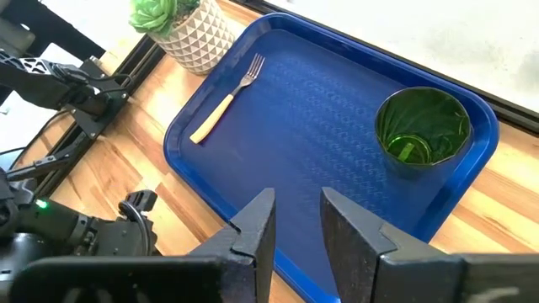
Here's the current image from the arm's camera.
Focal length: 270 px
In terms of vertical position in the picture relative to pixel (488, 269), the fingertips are further up.
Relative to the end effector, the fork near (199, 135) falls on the left.
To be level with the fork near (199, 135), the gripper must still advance 0.384 meters.
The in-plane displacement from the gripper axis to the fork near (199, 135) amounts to 0.150 meters left and 0.091 meters down.
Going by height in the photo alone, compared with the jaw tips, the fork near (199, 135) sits higher.
